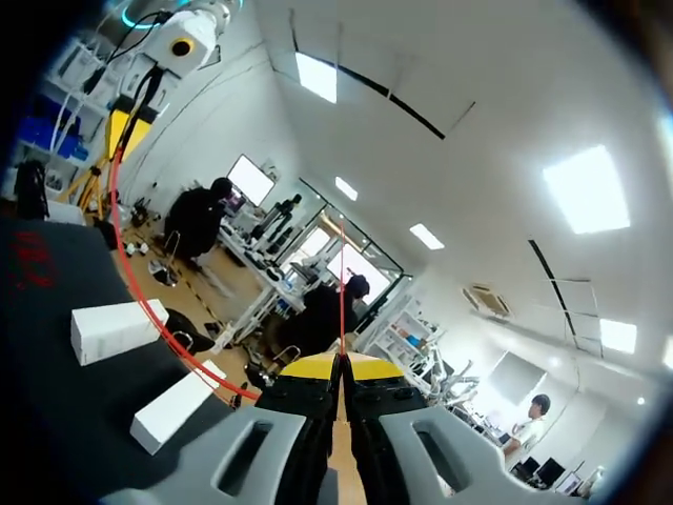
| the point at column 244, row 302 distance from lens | 2.814 metres |
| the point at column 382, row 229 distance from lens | 5.313 metres |
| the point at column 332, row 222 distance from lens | 5.820 metres |
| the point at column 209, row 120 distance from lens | 2.038 metres |
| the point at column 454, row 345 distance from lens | 4.633 metres |
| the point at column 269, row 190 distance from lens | 2.311 metres |
